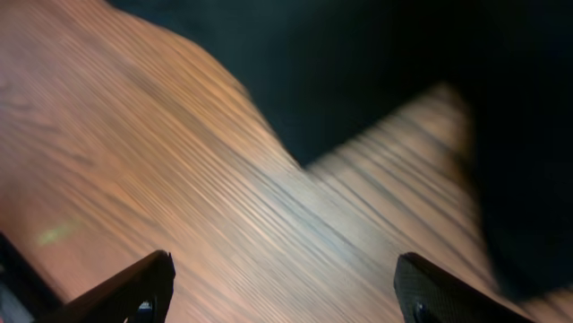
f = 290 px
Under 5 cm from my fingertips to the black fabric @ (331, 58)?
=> Nope.
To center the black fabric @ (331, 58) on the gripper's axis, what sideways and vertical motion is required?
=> 2.1 cm right, 5.9 cm up.
